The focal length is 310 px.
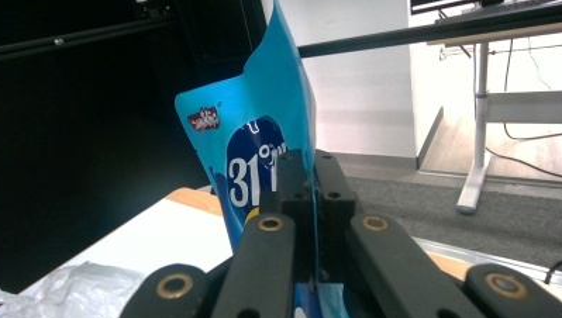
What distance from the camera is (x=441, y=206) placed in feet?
4.468

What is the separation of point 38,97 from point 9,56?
0.145 metres

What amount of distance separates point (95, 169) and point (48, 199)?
0.184m

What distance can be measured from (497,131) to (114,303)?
2111mm

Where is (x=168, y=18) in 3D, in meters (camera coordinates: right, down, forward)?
(-0.486, -0.605, 1.307)

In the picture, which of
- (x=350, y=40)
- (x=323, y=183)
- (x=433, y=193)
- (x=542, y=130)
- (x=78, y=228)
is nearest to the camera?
(x=323, y=183)

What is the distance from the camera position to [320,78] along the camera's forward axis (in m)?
1.696

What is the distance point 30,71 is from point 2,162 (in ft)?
1.040

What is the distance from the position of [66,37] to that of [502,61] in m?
1.768

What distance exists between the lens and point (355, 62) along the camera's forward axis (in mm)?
1544

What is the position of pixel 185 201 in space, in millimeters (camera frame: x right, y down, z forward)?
(-191, 86, 610)

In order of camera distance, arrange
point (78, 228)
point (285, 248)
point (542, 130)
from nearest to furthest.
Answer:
point (285, 248) → point (78, 228) → point (542, 130)

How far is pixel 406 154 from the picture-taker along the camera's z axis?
1657mm

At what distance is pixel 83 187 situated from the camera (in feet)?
3.898

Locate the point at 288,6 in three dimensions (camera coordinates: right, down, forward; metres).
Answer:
(0.036, -0.788, 1.569)

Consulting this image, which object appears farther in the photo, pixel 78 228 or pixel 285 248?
pixel 78 228

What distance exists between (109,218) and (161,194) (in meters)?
0.244

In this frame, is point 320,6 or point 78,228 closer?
point 78,228

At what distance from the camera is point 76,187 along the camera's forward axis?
1168 mm

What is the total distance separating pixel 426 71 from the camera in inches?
64.42

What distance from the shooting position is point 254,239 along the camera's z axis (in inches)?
2.60

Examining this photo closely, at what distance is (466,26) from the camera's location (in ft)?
2.485

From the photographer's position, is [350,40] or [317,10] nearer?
[350,40]
